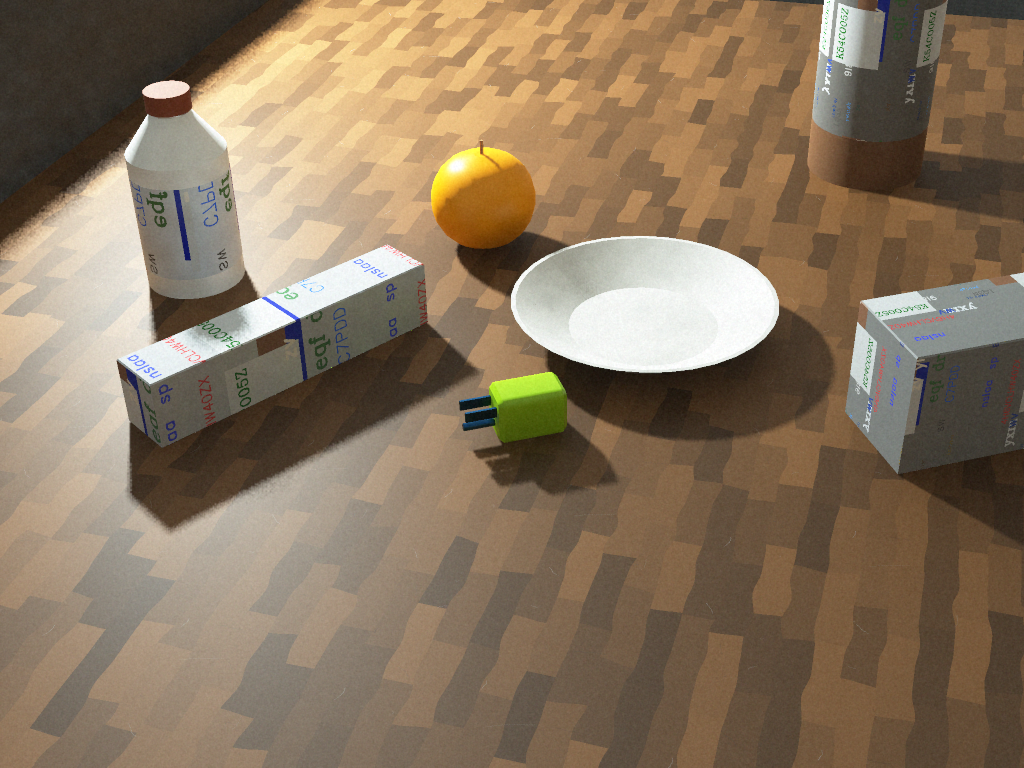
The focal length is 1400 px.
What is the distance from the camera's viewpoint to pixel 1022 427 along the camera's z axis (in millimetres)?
787

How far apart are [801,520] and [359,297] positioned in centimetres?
30.6

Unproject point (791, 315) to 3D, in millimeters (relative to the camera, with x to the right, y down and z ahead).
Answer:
(184, -45, 923)

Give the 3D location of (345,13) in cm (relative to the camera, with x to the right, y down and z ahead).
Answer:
(-17.0, -37.8, 143.0)

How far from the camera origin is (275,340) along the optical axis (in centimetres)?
84.0

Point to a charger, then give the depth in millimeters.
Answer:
(520,408), 798 millimeters

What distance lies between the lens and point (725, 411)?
0.834 metres

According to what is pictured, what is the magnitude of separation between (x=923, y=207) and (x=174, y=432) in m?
0.577

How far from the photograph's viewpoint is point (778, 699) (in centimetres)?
64.4

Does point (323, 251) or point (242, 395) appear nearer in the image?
point (242, 395)

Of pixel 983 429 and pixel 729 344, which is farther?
pixel 729 344

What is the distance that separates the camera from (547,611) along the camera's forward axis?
0.695 meters

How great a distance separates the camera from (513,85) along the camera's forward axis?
4.138ft

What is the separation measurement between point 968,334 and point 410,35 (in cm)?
77.4

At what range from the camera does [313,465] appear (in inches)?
31.43

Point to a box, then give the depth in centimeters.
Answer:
(271,344), 83.9 centimeters

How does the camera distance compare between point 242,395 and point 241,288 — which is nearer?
point 242,395

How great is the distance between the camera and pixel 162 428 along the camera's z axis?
0.808 meters

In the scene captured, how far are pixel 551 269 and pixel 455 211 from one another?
0.083 m
